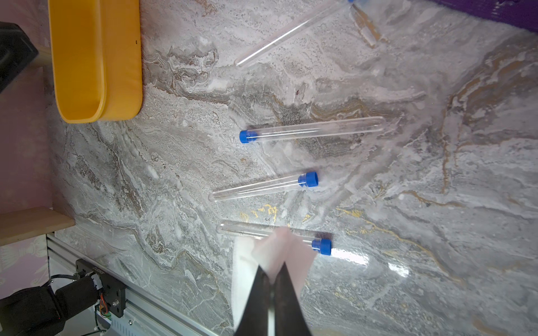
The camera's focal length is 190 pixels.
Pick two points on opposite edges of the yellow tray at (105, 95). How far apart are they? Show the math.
Physical size ≈ 16.1 cm
Opposite edges: (52, 62), (141, 58)
Apparent size = √((141 - 52)² + (62 - 58)²) = 89 px
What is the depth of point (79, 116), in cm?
33.0
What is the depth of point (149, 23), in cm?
31.7
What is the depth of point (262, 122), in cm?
24.1
